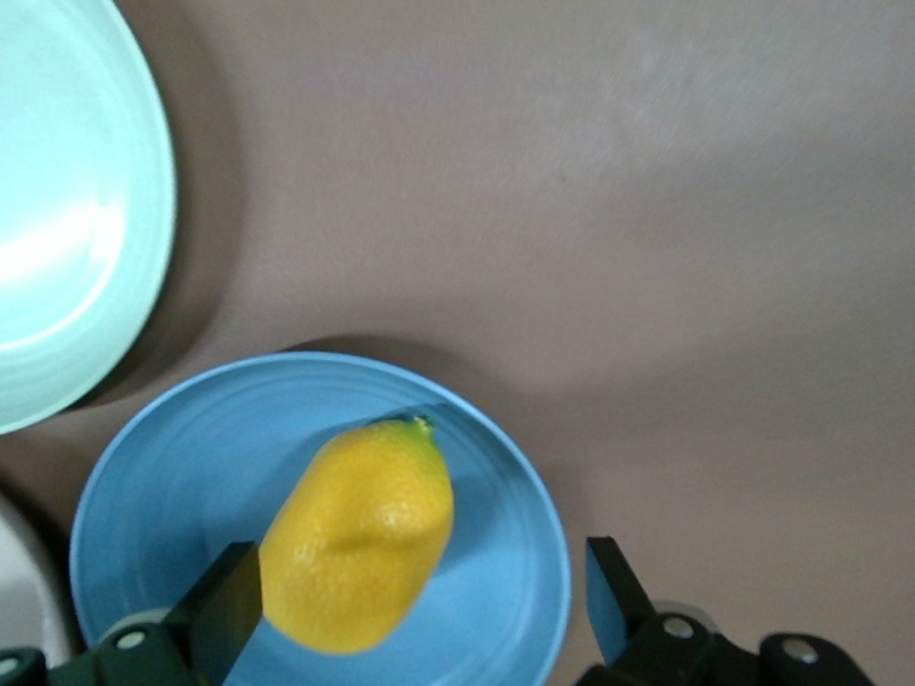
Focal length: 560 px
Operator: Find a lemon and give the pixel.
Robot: x=359, y=536
